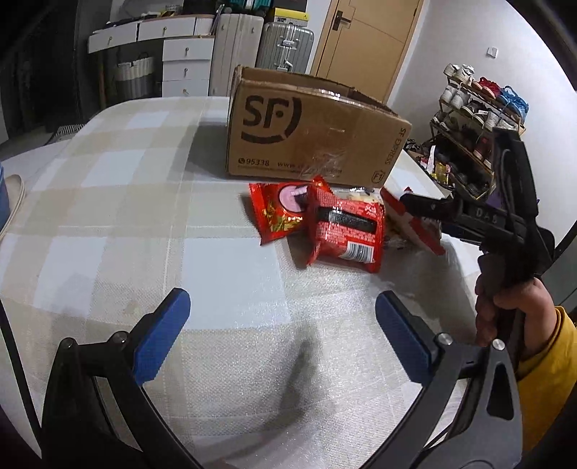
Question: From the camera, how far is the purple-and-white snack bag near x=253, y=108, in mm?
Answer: Not found

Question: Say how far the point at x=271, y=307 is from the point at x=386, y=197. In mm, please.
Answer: Approximately 169 millimetres

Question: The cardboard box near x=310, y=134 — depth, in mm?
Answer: Approximately 226 millimetres

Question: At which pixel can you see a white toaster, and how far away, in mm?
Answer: No white toaster visible

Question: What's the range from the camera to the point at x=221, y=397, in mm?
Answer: Approximately 121 millimetres

